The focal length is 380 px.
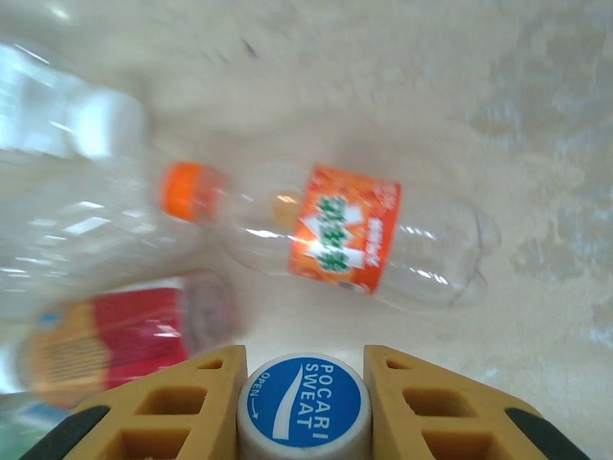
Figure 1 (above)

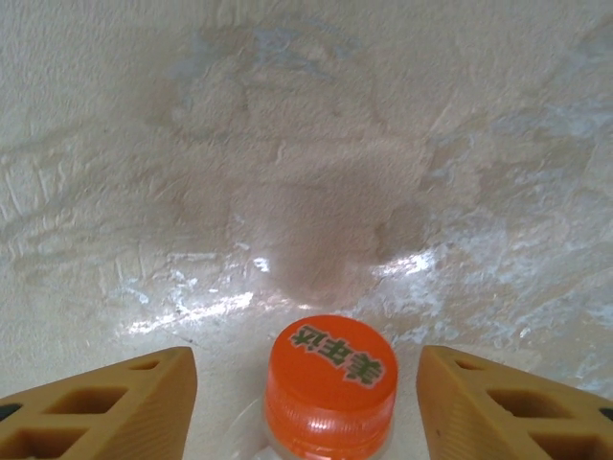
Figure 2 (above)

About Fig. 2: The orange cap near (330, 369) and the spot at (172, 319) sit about 6.1 cm from each other.
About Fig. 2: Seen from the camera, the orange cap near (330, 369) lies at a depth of 8.2 cm.
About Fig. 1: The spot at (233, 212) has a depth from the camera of 19.0 cm.
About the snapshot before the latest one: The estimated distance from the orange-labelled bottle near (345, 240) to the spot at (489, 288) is 10.7 cm.
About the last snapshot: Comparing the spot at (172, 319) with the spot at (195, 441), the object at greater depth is the spot at (195, 441).
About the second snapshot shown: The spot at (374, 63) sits 8.7 cm from the camera.
